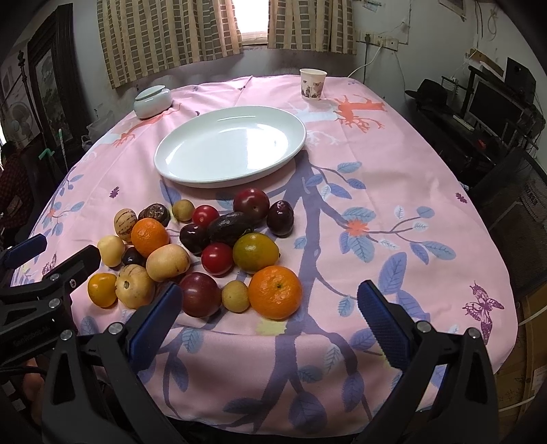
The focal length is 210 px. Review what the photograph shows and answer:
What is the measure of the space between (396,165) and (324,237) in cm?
19.0

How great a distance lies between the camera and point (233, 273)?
0.202 m

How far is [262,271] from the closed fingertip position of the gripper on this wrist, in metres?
0.041

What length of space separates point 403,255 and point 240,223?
17.3 centimetres

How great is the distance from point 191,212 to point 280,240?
0.112m

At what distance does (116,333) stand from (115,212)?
0.291m

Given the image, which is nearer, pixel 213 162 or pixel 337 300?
pixel 337 300

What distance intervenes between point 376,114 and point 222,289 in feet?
1.585

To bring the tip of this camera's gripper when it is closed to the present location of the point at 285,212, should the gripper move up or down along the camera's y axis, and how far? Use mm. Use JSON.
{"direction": "up", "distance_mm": 48}

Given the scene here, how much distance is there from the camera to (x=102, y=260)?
195 mm

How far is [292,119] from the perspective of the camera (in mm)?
349

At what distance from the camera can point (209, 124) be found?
38.7cm

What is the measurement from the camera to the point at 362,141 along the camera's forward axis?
33.4 cm

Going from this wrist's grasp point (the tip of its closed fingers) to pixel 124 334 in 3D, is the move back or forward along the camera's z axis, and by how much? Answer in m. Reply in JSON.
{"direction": "back", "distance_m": 0.071}

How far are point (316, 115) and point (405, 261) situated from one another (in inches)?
14.30

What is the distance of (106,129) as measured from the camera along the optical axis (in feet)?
2.819

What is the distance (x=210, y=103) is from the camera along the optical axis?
52.7 cm

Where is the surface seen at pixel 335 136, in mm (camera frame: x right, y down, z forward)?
(120, -161, 350)

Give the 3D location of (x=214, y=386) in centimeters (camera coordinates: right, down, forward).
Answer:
(-4.1, 11.9, 11.5)

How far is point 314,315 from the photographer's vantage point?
0.170 m

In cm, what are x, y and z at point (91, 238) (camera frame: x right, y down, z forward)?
(-27.7, 2.3, 23.7)

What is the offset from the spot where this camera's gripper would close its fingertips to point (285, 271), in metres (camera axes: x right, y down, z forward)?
(0.011, 0.002, 0.037)

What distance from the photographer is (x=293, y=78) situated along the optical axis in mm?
628

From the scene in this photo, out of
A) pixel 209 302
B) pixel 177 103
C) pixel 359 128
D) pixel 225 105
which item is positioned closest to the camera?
pixel 209 302

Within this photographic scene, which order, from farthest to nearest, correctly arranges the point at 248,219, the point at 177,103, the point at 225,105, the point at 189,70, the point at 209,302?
the point at 189,70, the point at 177,103, the point at 225,105, the point at 248,219, the point at 209,302

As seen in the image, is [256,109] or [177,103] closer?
[256,109]

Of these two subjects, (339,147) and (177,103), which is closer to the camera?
(339,147)
